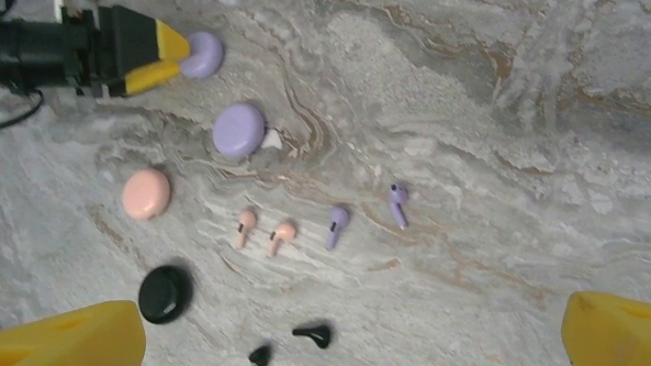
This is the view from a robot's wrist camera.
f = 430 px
Prompt: If the lilac earbud at 399,195 were knocked directly away from the lilac disc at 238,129, would it slide toward the right or left edge of the picture?
Options: left | right
Response: right

Prompt: If a tool sits on the right side of the lilac disc in the camera's view and pushes it sideways, will the lilac disc move away from the gripper?
Options: no | yes
Response: yes

